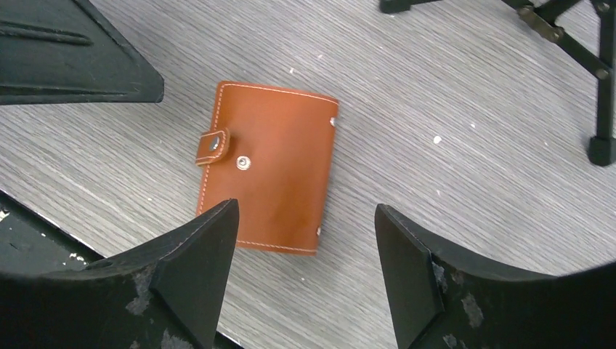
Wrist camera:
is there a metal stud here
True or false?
true

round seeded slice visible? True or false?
false

